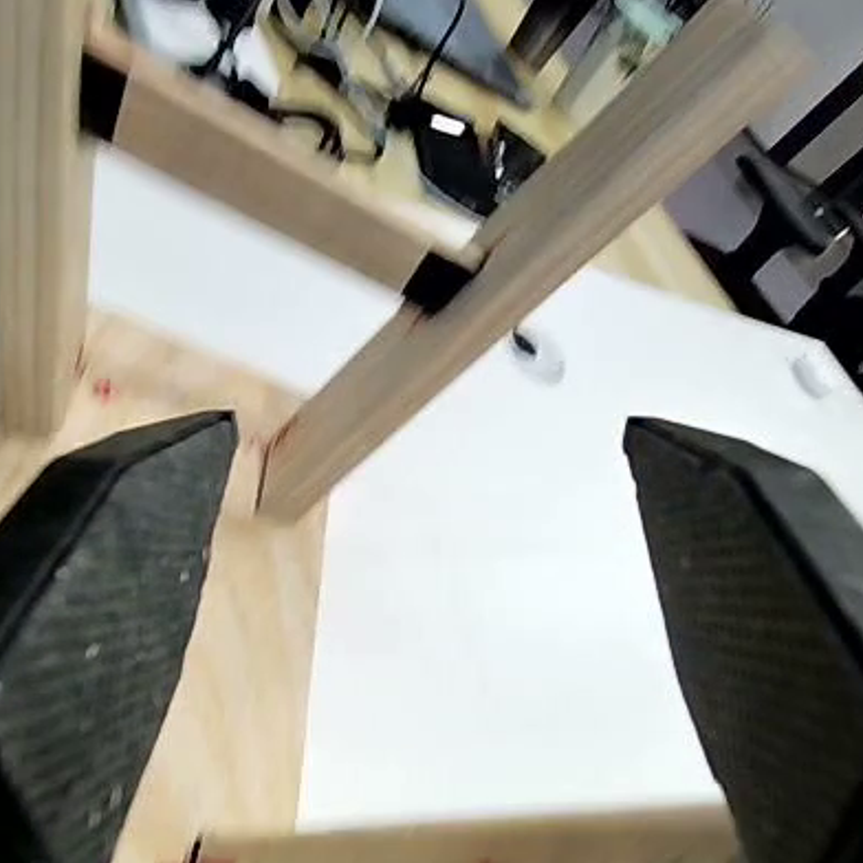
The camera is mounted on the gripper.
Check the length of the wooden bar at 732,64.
230mm
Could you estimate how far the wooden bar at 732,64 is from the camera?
160mm
